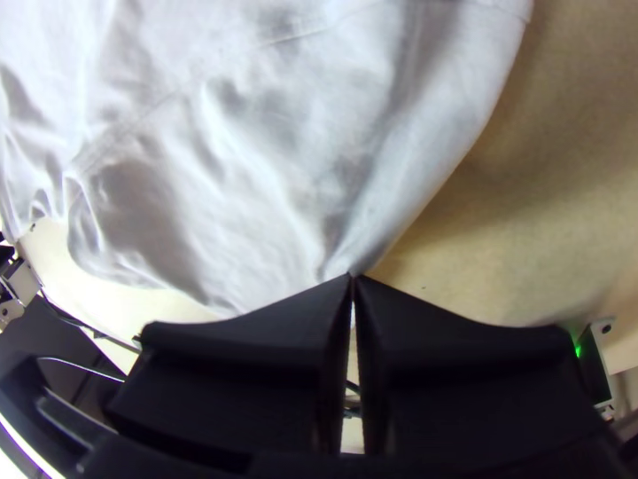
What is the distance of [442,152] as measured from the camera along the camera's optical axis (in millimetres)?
84

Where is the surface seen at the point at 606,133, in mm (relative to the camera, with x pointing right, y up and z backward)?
(100, 34, -66)

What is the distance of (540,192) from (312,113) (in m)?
0.09

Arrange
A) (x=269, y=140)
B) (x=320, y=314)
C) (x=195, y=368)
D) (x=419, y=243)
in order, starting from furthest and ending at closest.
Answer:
1. (x=419, y=243)
2. (x=269, y=140)
3. (x=320, y=314)
4. (x=195, y=368)

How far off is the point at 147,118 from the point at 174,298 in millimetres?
128

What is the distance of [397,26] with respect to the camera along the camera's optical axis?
0.215 feet

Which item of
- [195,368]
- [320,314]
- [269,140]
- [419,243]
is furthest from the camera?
[419,243]

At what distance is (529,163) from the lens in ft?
0.27

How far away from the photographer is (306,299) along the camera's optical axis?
0.252ft

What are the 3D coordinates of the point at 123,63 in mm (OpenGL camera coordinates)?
(-84, 67, -90)

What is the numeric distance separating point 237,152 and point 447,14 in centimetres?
8.0

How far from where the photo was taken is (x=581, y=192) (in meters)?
0.08

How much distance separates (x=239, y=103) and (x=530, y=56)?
0.10 metres

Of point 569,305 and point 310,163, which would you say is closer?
point 310,163

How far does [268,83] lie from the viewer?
8.8 cm

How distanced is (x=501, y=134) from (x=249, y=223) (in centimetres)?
9.9

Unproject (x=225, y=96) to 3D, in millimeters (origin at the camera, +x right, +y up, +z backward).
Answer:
(-33, 48, -92)

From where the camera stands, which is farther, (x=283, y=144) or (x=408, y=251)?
(x=408, y=251)

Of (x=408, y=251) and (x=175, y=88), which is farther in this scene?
(x=408, y=251)

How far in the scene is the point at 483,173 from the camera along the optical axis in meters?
0.09

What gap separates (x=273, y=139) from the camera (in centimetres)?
9.4

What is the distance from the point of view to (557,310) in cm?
12.3

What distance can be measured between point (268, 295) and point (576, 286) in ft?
0.51
